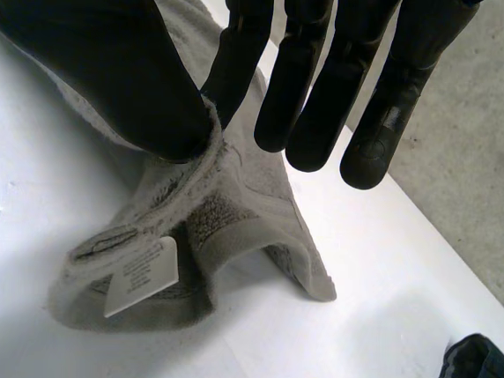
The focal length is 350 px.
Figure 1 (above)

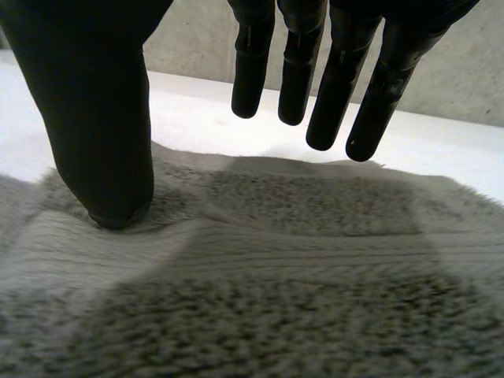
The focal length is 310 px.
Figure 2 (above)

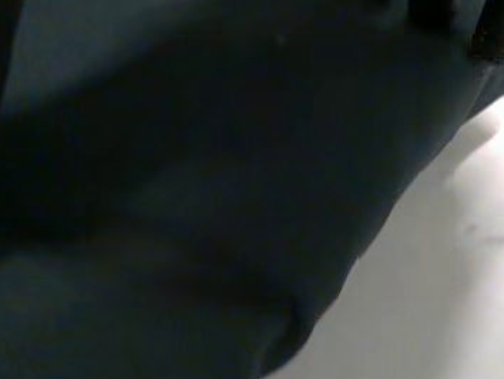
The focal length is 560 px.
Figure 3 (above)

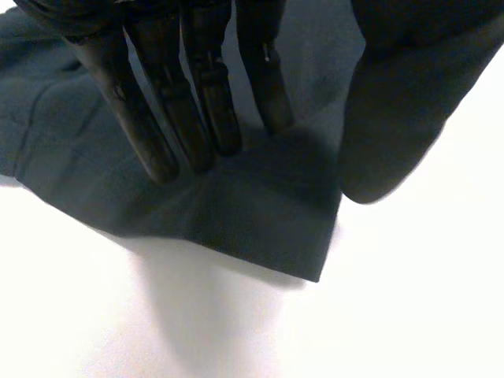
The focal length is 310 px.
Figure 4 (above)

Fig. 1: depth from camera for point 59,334 160mm
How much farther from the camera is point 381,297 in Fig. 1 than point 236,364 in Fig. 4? 158mm
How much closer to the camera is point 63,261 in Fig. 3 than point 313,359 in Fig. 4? 83mm
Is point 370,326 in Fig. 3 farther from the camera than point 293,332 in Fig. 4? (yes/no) no
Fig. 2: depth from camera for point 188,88 447mm
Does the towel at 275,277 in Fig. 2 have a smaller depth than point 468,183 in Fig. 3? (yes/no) yes
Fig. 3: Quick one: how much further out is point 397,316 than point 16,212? 26mm
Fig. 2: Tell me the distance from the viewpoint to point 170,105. 335mm
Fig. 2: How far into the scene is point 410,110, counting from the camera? 458mm
